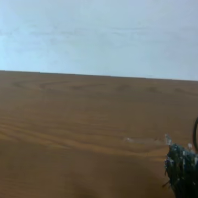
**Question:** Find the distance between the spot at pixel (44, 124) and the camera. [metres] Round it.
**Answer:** 0.38 metres

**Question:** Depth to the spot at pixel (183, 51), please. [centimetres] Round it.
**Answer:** 57 centimetres

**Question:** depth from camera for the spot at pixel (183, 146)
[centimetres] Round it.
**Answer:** 35 centimetres

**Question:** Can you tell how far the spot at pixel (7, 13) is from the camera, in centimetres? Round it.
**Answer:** 55 centimetres

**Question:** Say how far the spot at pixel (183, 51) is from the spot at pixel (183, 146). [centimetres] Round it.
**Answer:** 33 centimetres

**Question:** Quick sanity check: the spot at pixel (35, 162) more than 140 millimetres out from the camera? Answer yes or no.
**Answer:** yes

